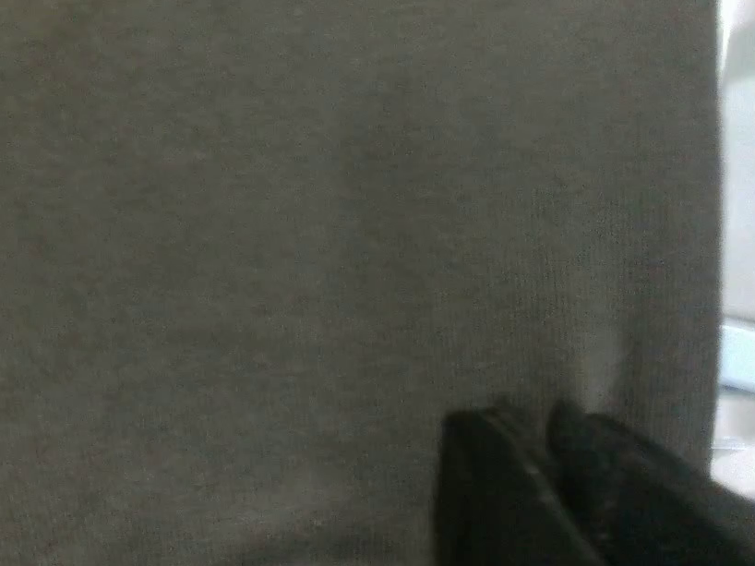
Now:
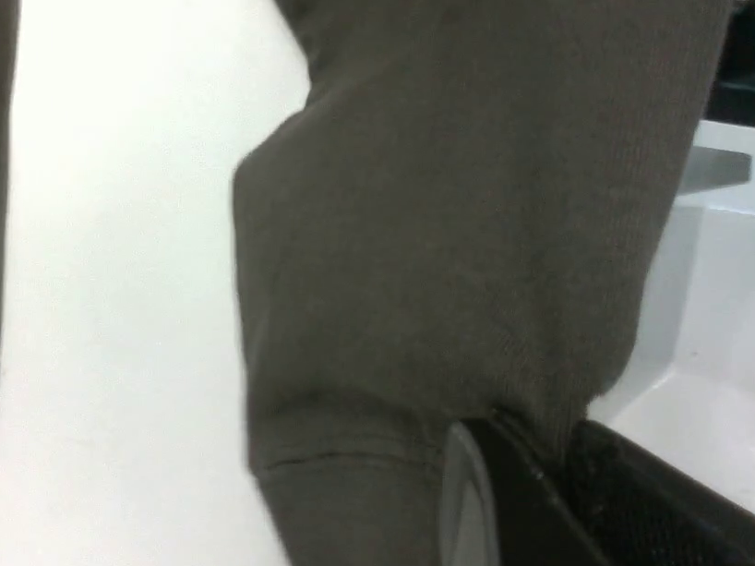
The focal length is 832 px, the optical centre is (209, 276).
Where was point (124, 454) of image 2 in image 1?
out of view
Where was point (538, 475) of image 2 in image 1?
on the gripper
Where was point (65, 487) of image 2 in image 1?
out of view
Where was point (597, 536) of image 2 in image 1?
on the gripper
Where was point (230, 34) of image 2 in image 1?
out of view
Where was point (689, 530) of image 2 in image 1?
on the gripper
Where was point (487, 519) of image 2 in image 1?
on the gripper
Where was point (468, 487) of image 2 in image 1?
on the gripper
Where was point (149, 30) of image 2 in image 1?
out of view
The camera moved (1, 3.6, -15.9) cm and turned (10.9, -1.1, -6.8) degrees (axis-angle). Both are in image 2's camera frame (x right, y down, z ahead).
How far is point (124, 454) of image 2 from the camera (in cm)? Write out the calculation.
Match in image 1: out of view, so can't triangulate
Depth ~ 27.4 cm
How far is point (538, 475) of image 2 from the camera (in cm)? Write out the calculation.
Match in image 1: it moves with the camera, so can't triangulate
Depth ~ 9.9 cm
